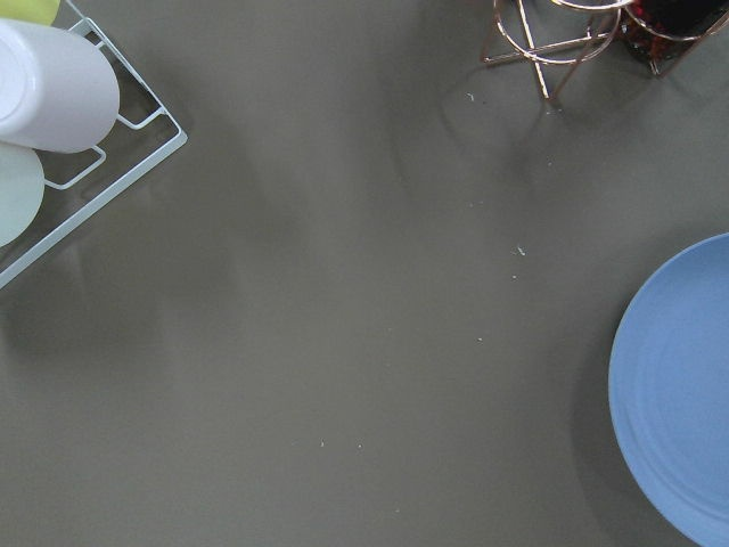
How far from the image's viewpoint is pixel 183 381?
392 millimetres

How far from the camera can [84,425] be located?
389 millimetres

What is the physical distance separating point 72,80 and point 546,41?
0.341m

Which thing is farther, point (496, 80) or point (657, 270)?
point (496, 80)

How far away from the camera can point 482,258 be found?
0.399m

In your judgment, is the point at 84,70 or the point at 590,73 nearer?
the point at 84,70

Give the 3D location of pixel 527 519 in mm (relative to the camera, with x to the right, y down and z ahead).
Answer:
(114, 170, 371)

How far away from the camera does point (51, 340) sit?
399 mm

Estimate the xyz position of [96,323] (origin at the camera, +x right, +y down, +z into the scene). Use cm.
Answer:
(-20.3, 3.5, 40.0)

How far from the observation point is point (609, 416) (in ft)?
1.246

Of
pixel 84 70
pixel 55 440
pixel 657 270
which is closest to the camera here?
pixel 84 70

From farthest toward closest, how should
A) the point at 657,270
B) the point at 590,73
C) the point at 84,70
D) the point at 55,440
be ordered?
the point at 590,73 > the point at 55,440 > the point at 657,270 > the point at 84,70

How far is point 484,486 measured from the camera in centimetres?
37.5

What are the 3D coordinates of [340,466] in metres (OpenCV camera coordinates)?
(-0.018, 0.136, 0.380)

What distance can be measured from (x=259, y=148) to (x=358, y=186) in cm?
8.4

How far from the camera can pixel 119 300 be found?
1.319 ft

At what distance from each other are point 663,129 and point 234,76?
339 millimetres

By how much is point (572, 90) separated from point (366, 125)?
0.164 metres

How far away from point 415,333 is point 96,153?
287 mm

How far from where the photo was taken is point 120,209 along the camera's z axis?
0.412m

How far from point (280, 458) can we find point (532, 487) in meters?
0.180

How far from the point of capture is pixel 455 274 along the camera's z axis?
0.397m

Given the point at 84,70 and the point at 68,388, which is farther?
the point at 68,388
